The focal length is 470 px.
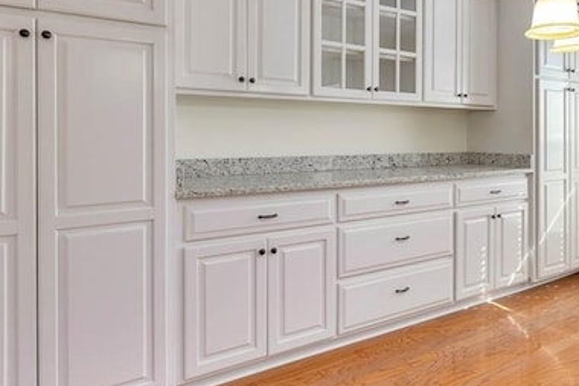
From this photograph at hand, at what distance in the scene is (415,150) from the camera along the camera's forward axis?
11.3ft

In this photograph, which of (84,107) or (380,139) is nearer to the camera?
(84,107)

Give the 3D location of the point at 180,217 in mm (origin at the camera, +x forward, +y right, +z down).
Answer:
(2135, -450, 98)

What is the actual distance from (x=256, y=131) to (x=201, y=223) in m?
0.94

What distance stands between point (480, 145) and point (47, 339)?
3003mm

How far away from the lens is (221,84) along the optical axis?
8.20ft

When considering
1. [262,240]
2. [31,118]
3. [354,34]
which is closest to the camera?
[31,118]

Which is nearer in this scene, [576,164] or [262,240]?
[262,240]

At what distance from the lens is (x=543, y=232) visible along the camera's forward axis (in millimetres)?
3223

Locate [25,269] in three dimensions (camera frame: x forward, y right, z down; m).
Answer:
(1.87, -0.91, 0.26)

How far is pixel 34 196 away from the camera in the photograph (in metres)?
1.85

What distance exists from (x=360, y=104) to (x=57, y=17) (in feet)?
6.21

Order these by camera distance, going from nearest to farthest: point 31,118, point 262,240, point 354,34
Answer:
1. point 31,118
2. point 262,240
3. point 354,34

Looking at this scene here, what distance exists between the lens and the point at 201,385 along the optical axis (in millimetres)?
2287

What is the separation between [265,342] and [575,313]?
1971 millimetres

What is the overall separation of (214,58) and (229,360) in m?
1.47

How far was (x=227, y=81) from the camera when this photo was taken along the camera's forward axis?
2.51 metres

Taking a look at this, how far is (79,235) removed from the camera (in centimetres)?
193

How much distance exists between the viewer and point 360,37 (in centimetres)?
284

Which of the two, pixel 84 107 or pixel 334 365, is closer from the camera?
pixel 84 107

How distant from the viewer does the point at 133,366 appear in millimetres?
2064

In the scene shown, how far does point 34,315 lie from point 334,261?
1285 millimetres

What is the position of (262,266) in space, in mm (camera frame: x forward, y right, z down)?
(2306, -112, 340)
